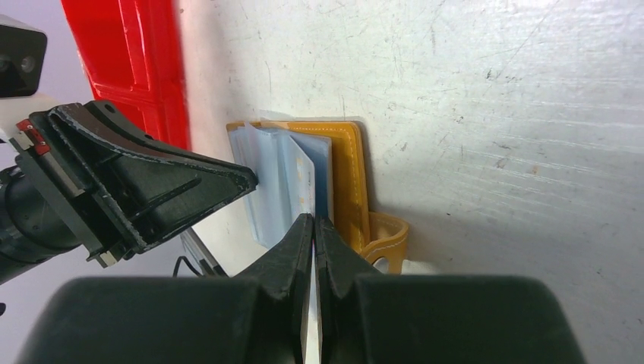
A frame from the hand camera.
What's the distance to pixel (x=125, y=143) from the camera position? A rough figure will do. Reply in plain English.
It's 20 cm away.

Is pixel (x=117, y=181) farther from the camera than pixel (x=629, y=127)? Yes or no?
yes

Tell me the distance between the camera and pixel (x=476, y=31). A rough figure will do. Reply in plain English.
It's 9 cm away.

